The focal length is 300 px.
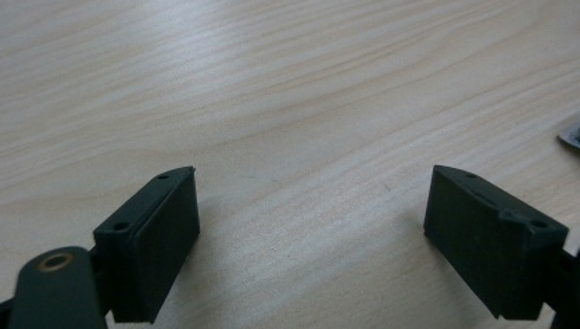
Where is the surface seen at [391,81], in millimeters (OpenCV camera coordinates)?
(46, -38, 135)

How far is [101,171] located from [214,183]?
0.141 feet

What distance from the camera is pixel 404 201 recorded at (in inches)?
4.21

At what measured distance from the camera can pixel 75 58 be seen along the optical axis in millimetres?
139

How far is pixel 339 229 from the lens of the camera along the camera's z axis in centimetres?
10.2

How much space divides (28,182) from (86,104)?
0.124 feet

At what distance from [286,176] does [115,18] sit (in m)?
0.127

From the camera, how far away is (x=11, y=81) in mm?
132

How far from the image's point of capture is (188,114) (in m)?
0.124

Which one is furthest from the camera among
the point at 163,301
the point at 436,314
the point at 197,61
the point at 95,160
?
the point at 197,61

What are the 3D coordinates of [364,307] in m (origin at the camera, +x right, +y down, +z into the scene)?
(0.022, 0.043, 0.090)

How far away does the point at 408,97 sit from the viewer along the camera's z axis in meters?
0.130

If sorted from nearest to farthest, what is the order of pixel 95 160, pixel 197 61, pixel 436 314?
pixel 436 314 < pixel 95 160 < pixel 197 61

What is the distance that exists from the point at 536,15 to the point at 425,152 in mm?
117

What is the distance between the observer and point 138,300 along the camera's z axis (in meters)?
0.062

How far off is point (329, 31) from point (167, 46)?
0.264 ft

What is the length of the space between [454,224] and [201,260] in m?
0.075

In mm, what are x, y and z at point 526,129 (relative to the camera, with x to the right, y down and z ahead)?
(97, -14, 123)

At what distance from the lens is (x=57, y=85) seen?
131 mm

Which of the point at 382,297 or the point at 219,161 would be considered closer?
the point at 382,297

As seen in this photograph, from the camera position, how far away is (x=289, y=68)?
0.138 meters

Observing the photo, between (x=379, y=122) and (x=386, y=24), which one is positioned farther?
(x=386, y=24)

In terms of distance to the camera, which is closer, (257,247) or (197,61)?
(257,247)
